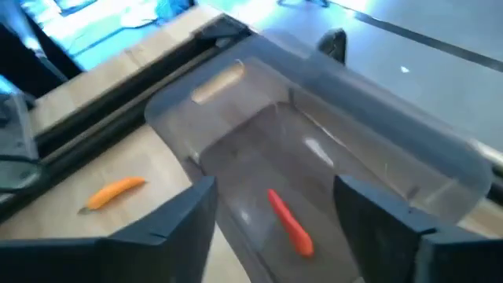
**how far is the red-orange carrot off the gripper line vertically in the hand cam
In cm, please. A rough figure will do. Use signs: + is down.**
8

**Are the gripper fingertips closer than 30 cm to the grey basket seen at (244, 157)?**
yes

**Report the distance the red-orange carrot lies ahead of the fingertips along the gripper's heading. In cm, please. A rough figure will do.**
7

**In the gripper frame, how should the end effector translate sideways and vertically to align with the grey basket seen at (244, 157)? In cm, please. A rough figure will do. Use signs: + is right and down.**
[-2, 5]

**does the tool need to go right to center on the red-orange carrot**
yes

